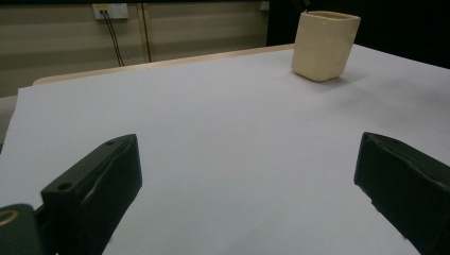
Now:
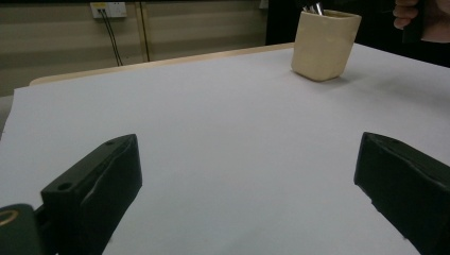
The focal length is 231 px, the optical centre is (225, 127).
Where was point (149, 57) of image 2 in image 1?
[150, 58]
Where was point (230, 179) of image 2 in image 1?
[230, 177]
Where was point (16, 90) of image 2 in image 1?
[19, 90]
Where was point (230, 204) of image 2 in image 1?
[230, 202]
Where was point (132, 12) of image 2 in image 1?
[133, 13]
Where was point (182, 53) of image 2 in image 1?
[183, 54]
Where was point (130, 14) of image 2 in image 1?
[131, 15]
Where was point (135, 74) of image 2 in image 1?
[136, 75]
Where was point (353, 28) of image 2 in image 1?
[353, 29]
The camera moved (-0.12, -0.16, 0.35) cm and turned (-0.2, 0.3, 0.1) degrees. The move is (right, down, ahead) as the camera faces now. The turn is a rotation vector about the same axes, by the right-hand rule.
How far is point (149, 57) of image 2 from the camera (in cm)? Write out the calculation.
In image 1: (150, 58)
Lens distortion: small
With the camera's turn undone = (150, 58) rotated by (0.2, -0.3, -0.1) degrees = (148, 57)
Shift in x = 148 - 149 = -1 px, too small to triangulate
Estimated depth ≈ 150.9 cm
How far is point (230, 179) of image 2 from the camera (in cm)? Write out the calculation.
In image 1: (230, 177)
Lens distortion: small
With the camera's turn undone = (230, 177) rotated by (0.2, -0.3, -0.1) degrees = (229, 176)
Shift in y = 176 - 179 = -3 px, too small to triangulate
Estimated depth ≈ 22.0 cm
